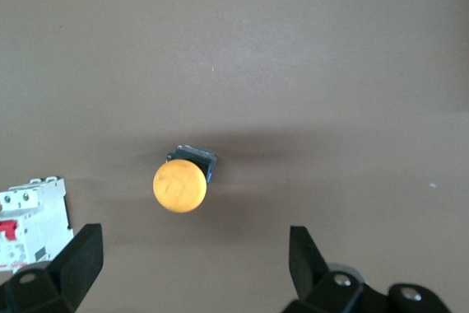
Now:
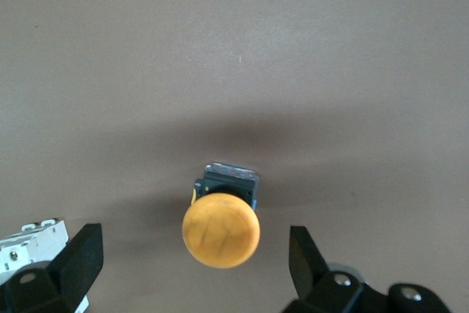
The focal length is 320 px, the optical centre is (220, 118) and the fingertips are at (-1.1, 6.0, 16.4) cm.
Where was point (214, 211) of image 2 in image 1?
[176, 170]
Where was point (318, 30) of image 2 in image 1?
[273, 54]
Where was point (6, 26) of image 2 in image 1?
[37, 23]
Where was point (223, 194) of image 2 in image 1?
[184, 160]
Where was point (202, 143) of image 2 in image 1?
[178, 129]
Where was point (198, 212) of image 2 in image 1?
[165, 170]
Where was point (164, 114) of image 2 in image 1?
[151, 104]
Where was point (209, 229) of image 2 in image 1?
[171, 182]
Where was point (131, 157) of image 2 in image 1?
[122, 134]
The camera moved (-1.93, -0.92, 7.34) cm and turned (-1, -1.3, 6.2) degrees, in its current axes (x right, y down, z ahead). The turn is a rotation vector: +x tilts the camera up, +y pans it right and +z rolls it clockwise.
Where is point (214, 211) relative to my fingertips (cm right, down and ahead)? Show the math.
In image 1: (176, 170)
Lens distortion: small
Without the rotation = (176, 170) rotated by (1, 1.3, -6.2) degrees = (189, 168)
Parallax in y = 168 - 211 = -43 px
Pixels from centre = 168 - 118 = 50 px
Depth = (focal length * move down - pixels from centre * move ahead) / parallax = (320 * (-0.92) - 50 * 7.34) / (-43) = (-294.4 - 367) / (-43) = -661.4 / (-43) = 15.4 cm
Right of the camera = (x - centre x) * depth / focal length = (214 - 220) * 15.4 / 320 = -0.3 cm
Down from the camera = (y - centre y) * depth / focal length = (211 - 118) * 15.4 / 320 = 4.5 cm
Offset = (right, down, depth) - fingertips = (-0.3, 4.5, 15.4) - (-1.1, 6.0, 16.4) = (0.8, -1.5, -1.0) cm
Would the fingertips close on that exact spot? maybe
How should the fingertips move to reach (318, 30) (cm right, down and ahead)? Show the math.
In image 1: (273, 54)
Lens distortion: small
Without the rotation = (273, 54) rotated by (1, 1.3, -6.2) degrees = (273, 42)
Parallax in x = 273 - 318 = -45 px
Pixels from centre = 273 - 220 = 53 px
Depth = (focal length * move right - pixels from centre * move ahead) / parallax = (320 * (-1.93) - 53 * 7.34) / (-45) = (-617.6 - 389.02) / (-45) = -1006.62 / (-45) = 22.4 cm
Right of the camera = (x - centre x) * depth / focal length = (318 - 220) * 22.4 / 320 = 6.9 cm
Down from the camera = (y - centre y) * depth / focal length = (30 - 118) * 22.4 / 320 = -6.2 cm
Offset = (right, down, depth) - fingertips = (6.9, -6.2, 22.4) - (-1.1, 6.0, 16.4) = (8.0, -12.2, 6.0) cm
Would the fingertips close on that exact spot? no
